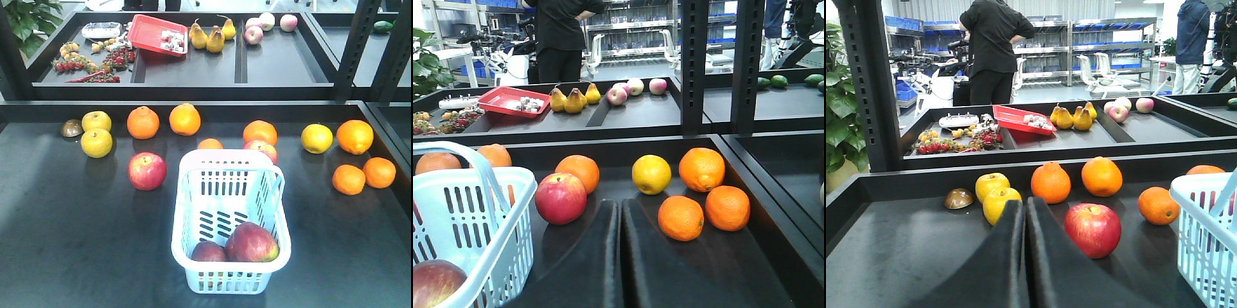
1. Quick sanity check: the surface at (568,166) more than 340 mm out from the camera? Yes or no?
Yes.
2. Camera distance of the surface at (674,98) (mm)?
Approx. 1365 mm.
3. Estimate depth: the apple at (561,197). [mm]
Approx. 568 mm.
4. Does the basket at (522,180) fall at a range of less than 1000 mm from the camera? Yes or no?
Yes.
